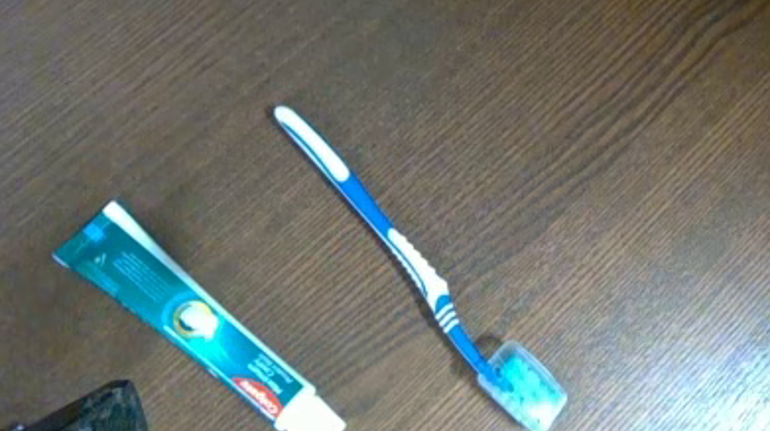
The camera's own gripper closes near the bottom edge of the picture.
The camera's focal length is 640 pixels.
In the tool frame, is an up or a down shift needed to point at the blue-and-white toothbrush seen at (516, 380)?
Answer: Down.
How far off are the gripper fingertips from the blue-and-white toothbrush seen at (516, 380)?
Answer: Roughly 18.7 centimeters.
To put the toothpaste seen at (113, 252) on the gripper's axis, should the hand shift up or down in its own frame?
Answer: Down.
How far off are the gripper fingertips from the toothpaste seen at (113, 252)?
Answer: Roughly 23.6 centimeters.
